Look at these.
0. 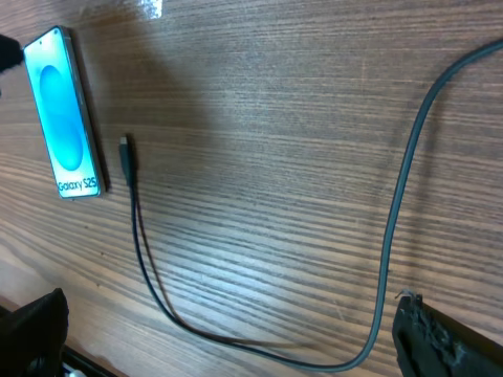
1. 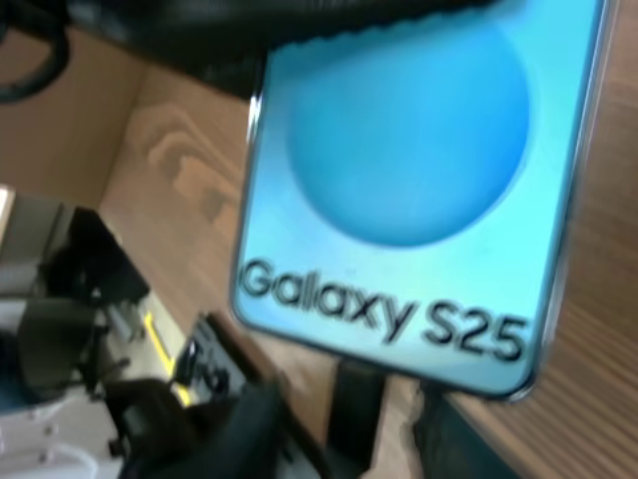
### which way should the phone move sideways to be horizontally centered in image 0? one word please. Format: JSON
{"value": "right"}

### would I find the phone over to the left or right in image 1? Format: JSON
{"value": "right"}

